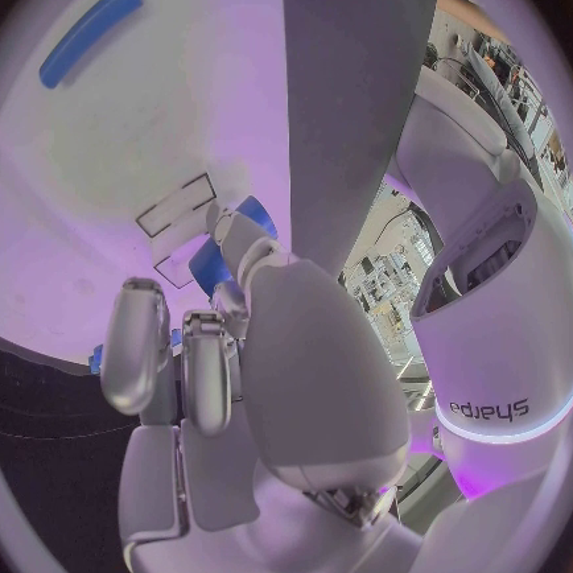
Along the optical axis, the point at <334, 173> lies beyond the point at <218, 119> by 86 mm.
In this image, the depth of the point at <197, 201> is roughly 105 mm.
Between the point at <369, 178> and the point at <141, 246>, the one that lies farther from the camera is the point at <369, 178>.
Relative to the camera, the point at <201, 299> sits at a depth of 208 mm.
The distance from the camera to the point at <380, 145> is 167 mm.
